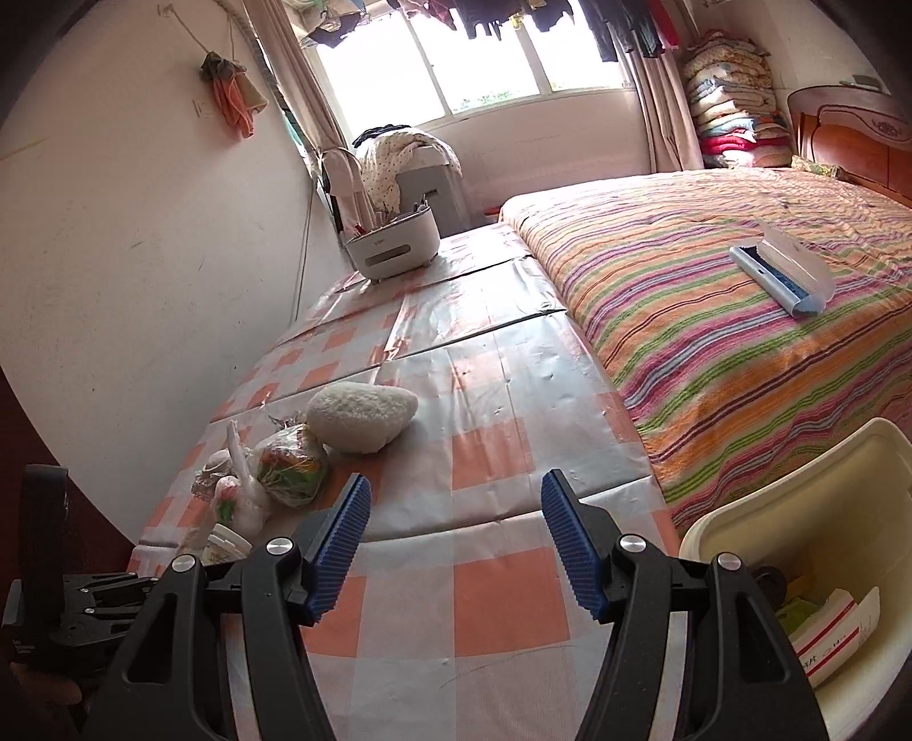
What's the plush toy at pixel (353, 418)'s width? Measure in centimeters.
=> 5.8cm or so.
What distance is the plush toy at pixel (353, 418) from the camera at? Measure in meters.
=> 0.263m, roughly.
